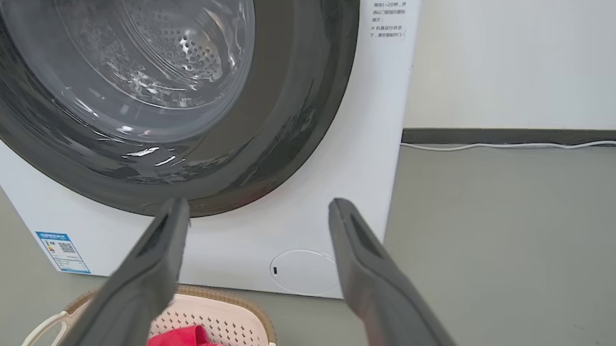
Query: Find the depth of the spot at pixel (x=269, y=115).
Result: roughly 388 millimeters
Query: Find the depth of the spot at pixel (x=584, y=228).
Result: roughly 815 millimeters
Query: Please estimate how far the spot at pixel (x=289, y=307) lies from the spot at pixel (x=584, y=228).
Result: roughly 653 millimeters
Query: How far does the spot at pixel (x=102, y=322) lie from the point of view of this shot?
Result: roughly 59 millimeters
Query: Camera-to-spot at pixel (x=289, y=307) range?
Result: roughly 631 millimeters
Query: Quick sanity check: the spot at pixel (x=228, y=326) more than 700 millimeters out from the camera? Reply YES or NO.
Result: NO
